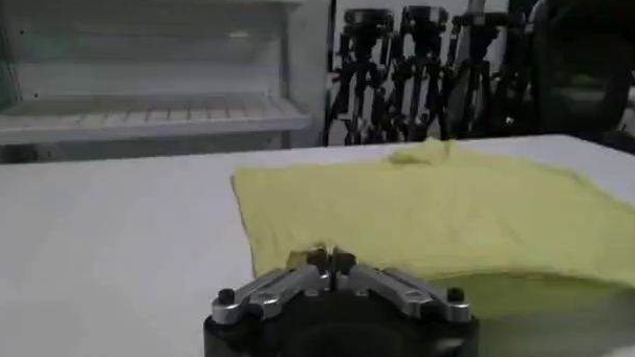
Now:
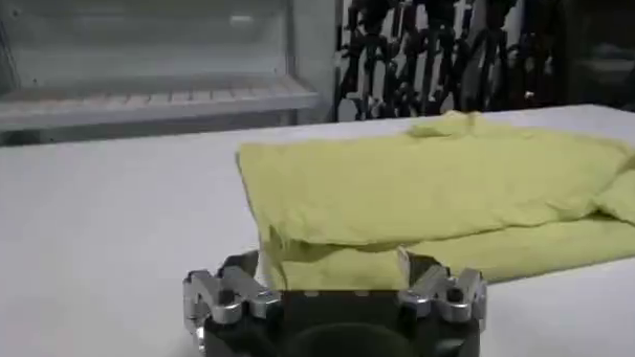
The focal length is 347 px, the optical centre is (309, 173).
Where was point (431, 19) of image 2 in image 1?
[418, 48]
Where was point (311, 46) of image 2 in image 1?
[304, 71]
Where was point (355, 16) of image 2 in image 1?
[347, 43]
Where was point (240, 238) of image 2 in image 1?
[234, 254]
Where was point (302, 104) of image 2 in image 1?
[294, 125]
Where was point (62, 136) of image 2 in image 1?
[59, 149]
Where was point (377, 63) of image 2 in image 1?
[367, 87]
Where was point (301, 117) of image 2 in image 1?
[293, 138]
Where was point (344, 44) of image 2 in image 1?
[335, 68]
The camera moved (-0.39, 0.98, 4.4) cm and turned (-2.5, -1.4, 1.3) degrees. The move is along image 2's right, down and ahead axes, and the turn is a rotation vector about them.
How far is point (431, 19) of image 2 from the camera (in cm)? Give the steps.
Match in image 1: (418, 48)
Lens distortion: small
Corrected for the turn = (418, 48) rotated by (2.5, 1.4, -1.3) degrees = (426, 27)
Parallax in y = 27 - 19 = 8 px, too small to triangulate
Estimated depth ~ 125.5 cm
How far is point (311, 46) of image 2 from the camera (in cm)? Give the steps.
Match in image 1: (304, 71)
Lens distortion: small
Corrected for the turn = (304, 71) rotated by (2.5, 1.4, -1.3) degrees = (310, 54)
Parallax in y = 54 - 46 = 8 px, too small to triangulate
Estimated depth ~ 104.6 cm
